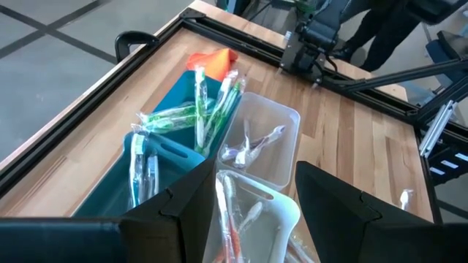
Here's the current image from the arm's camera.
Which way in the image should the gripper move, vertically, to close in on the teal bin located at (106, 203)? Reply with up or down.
Down
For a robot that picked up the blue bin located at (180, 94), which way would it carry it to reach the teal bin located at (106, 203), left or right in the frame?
Left
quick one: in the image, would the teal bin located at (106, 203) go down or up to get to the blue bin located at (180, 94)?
Up
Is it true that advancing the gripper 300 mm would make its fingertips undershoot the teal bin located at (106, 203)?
No
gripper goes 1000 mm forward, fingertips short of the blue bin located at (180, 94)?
No
